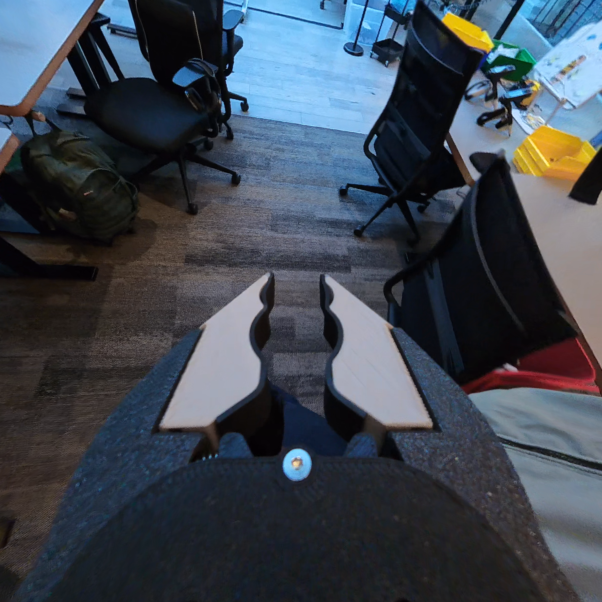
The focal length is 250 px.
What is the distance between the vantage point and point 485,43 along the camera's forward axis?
1.504 metres

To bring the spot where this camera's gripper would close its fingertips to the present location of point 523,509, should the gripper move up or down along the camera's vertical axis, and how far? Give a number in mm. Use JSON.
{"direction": "down", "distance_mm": 55}

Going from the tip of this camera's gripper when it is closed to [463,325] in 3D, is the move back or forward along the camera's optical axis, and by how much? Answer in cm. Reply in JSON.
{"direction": "forward", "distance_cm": 52.4}

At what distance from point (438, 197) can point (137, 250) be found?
7.517 feet

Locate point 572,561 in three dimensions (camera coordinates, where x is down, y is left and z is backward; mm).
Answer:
(210, -218, -203)

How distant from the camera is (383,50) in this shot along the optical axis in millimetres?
2943

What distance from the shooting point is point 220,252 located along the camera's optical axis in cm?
155.4

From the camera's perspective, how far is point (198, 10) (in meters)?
1.140

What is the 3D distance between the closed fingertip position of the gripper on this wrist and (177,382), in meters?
0.095

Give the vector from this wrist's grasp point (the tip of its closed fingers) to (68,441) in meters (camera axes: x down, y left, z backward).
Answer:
(0.597, 0.962, -0.894)

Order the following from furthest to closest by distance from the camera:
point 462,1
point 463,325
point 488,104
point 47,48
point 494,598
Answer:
point 462,1 > point 488,104 > point 47,48 > point 463,325 > point 494,598

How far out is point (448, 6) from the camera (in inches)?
168.34

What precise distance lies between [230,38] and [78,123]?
1238mm

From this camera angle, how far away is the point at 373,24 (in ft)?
9.829

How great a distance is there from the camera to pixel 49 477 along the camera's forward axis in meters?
0.990

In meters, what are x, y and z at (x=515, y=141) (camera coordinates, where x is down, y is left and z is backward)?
(-0.832, -1.123, -1.321)

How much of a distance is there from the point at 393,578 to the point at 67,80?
318.3 centimetres

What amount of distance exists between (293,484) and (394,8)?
13.786ft

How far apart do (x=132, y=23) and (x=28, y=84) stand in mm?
2687

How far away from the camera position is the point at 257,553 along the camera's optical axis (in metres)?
0.041

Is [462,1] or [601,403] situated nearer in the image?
[601,403]

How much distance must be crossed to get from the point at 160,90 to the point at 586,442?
1.999 m

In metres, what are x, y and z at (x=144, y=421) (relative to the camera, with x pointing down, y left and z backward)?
(0.030, 0.039, -0.063)

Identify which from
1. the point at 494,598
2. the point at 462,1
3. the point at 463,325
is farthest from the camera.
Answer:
the point at 462,1

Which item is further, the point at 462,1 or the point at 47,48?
the point at 462,1

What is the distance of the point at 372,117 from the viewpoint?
98.17 inches

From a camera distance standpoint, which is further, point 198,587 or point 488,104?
point 488,104
